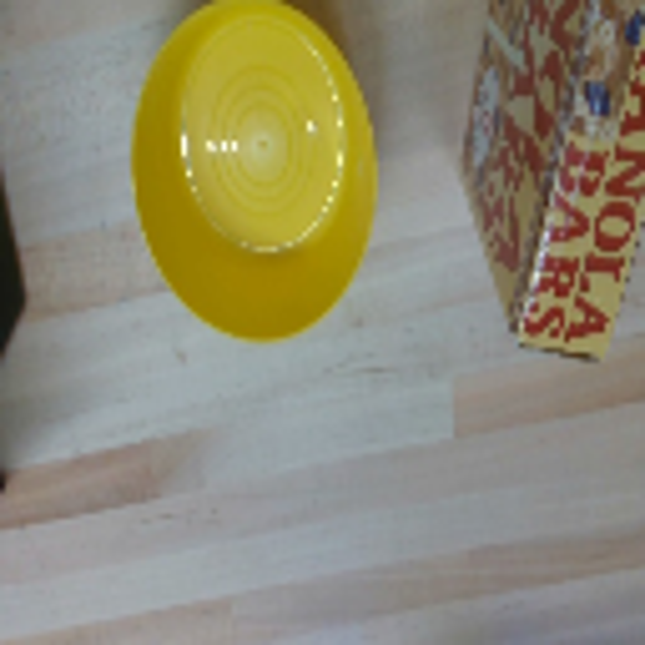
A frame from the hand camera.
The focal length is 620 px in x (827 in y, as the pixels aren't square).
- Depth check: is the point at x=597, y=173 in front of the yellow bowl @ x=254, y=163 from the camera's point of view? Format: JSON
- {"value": true}
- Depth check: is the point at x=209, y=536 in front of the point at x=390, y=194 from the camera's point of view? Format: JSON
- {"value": false}
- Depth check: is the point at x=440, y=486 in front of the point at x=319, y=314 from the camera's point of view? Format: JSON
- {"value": false}
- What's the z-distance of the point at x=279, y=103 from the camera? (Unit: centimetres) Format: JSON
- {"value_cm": 34.6}
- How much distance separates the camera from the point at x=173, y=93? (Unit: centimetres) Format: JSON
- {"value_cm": 33.8}
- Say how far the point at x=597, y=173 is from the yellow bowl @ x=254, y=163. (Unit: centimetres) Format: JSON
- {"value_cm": 19.4}
